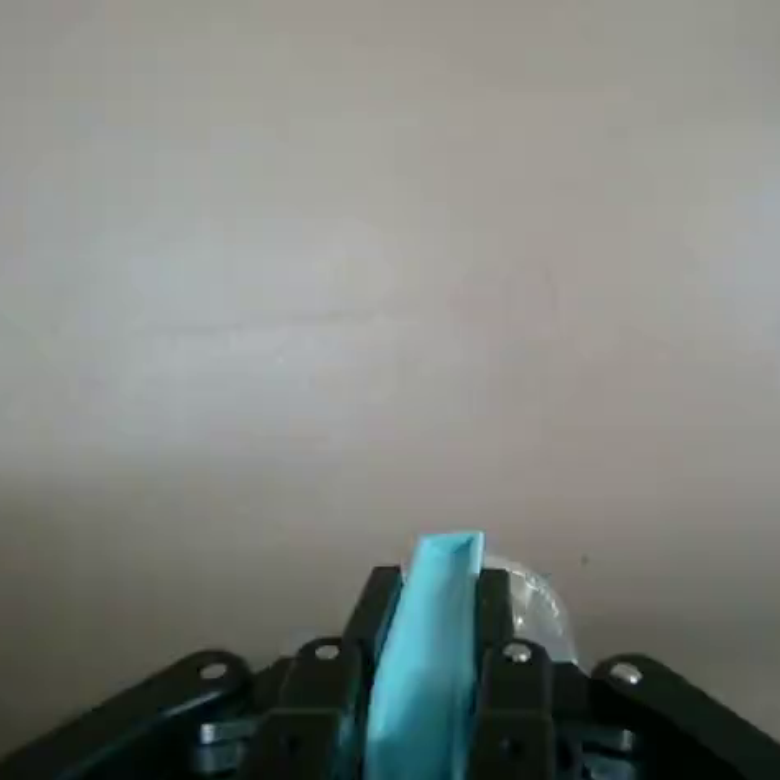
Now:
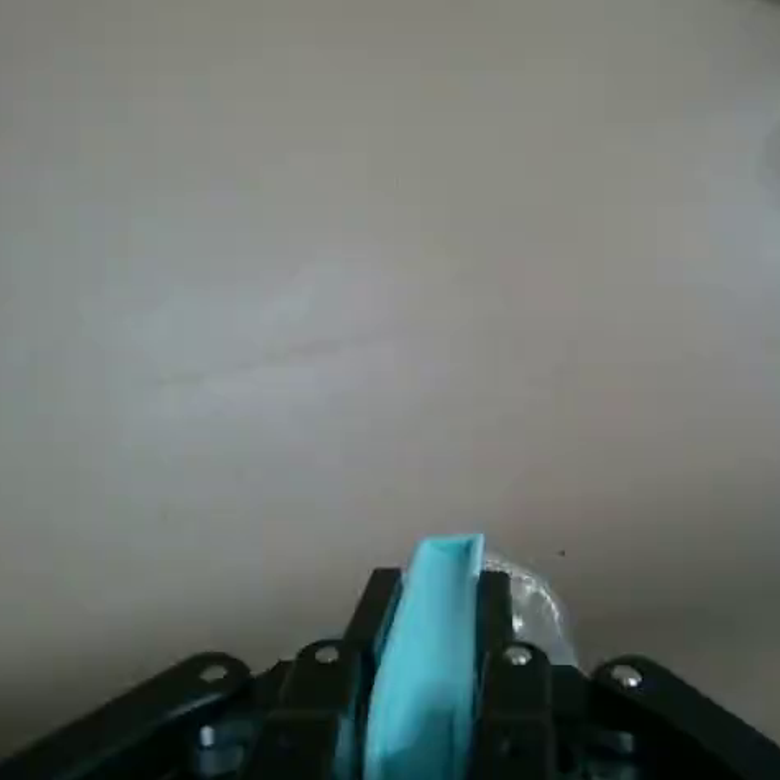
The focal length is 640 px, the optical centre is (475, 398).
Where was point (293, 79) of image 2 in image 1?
[345, 26]
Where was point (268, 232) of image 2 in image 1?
[303, 185]
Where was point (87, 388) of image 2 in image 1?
[90, 330]
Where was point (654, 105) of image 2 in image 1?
[725, 100]
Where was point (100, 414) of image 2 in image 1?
[101, 360]
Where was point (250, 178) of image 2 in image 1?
[289, 125]
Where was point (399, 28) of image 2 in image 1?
out of view
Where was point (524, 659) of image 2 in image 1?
on the gripper
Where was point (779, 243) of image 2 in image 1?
out of view
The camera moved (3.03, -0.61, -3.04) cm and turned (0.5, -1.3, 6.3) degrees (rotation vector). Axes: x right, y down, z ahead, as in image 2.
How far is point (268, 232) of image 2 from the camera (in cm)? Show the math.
Match in image 1: (303, 185)
Lens distortion: small
With the camera's turn undone = (303, 185) rotated by (-0.5, 1.3, -6.3) degrees = (297, 212)
Disparity in x = 297 - 268 = 29 px
Pixels from centre = 297 - 475 = -178 px
Depth = (focal length * move right - pixels from centre * move ahead) / disparity = (640 * 3.03 - (-178) * (-3.04)) / 29 = (1939.2 - 541.12) / 29 = 1398.08 / 29 = 48.2 cm
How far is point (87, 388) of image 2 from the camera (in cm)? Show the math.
Match in image 1: (90, 330)
Lens distortion: small
With the camera's turn undone = (90, 330) rotated by (-0.5, 1.3, -6.3) degrees = (105, 378)
Disparity in x = 105 - 87 = 18 px
Pixels from centre = 105 - 475 = -370 px
Depth = (focal length * move right - pixels from centre * move ahead) / disparity = (640 * 3.03 - (-370) * (-3.04)) / 18 = (1939.2 - 1124.8) / 18 = 814.4 / 18 = 45.2 cm
